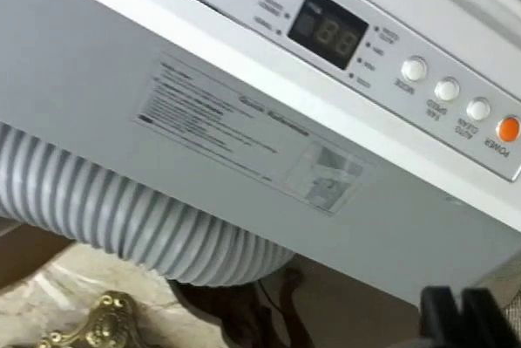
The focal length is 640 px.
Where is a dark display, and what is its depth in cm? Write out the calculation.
Pixel: (328, 29)
Opposite edges: (299, 12), (356, 47)
Span in pixels = √((356 − 299)² + (47 − 12)²) = 67 px
True span ≈ 3.9 cm
Distance = focal length × true span ÷ span in pixels = 640 × 3.9 ÷ 67 = 37.3 cm
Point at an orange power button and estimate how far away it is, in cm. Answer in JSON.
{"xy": [508, 130], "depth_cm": 41.6}
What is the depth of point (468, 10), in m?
0.381
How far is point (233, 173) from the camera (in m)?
0.441
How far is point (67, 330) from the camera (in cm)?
75.8
